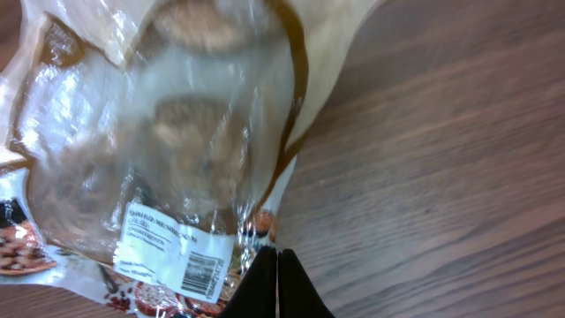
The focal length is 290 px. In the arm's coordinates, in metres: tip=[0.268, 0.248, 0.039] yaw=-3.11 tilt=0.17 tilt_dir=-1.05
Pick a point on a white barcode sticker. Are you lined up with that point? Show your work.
White barcode sticker: pixel (175, 256)
Spot straight below the gripper: (288, 201)
Offset right in the image ≈ -0.053 m
Offset up in the image ≈ -0.023 m
Image right, in the arm's axes = (cos(yaw), sin(yaw)) = (cos(-3.11), sin(-3.11)) = (-1.000, -0.032)
Image up, in the arm's axes = (-sin(yaw), cos(yaw)) = (0.032, -1.000)
Move = offset right * image right + offset up * image up = -0.053 * (-1.000, -0.032) + (-0.023) * (0.032, -1.000) = (0.052, 0.025) m
Goal = tip + move = (0.268, 0.248) + (0.052, 0.025) = (0.320, 0.273) m
Distance to move = sqrt(0.052^2 + 0.025^2) = 0.058 m
Lined up (within 0.02 m)? 0.058 >= 0.02, so no
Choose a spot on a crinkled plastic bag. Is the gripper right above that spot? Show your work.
Crinkled plastic bag: pixel (163, 93)
Spot straight below the gripper: (288, 201)
Offset right in the image ≈ -0.055 m
Offset up in the image ≈ 0.052 m
Image right, in the arm's axes = (cos(yaw), sin(yaw)) = (cos(-3.11), sin(-3.11)) = (-1.000, -0.032)
Image up, in the arm's axes = (-sin(yaw), cos(yaw)) = (0.032, -1.000)
Move = offset right * image right + offset up * image up = -0.055 * (-1.000, -0.032) + 0.052 * (0.032, -1.000) = (0.057, -0.050) m
Goal = tip + move = (0.268, 0.248) + (0.057, -0.050) = (0.325, 0.198) m
Distance to move = sqrt(0.057^2 + (-0.050)^2) = 0.076 m
Lined up (within 0.02 m)? 0.076 >= 0.02, so no
